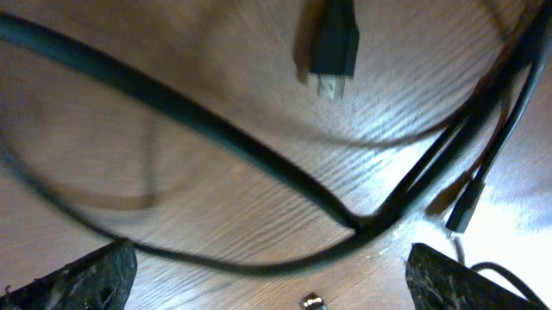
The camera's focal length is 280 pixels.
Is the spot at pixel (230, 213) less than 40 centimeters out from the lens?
yes
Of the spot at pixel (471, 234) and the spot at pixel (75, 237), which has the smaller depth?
Between the spot at pixel (75, 237) and the spot at pixel (471, 234), the nearer to the camera turns out to be the spot at pixel (75, 237).
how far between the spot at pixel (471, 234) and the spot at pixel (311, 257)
Measured in 3D, the distance from the spot at pixel (471, 234) to the spot at pixel (311, 257) is 13.1 centimeters.
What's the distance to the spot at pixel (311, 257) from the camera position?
From where the picture was taken, the spot at pixel (311, 257) is about 20.4 centimeters away.
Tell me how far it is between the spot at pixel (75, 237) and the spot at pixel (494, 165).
distance from the spot at pixel (75, 237) to the spot at pixel (494, 165) is roughly 28.3 centimeters
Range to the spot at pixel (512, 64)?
The distance between the camera and the spot at pixel (512, 64) comes out to 16.7 centimeters.
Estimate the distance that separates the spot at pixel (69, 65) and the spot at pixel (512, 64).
In the real scene, the spot at pixel (69, 65) and the spot at pixel (512, 64) are separated by 24.6 centimeters, point to point.
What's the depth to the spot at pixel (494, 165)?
The picture puts the spot at pixel (494, 165) at a depth of 19.6 centimeters.
